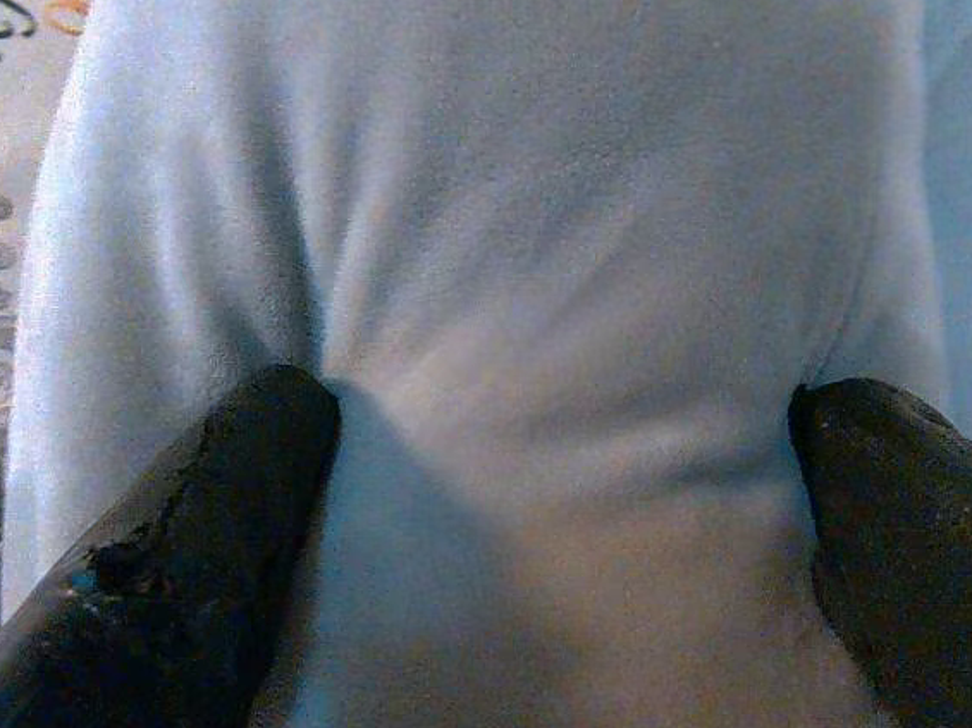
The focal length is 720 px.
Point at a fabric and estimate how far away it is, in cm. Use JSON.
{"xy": [565, 202], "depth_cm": 8.5}
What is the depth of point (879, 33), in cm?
8.4
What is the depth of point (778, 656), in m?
0.086
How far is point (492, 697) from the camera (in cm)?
8.2
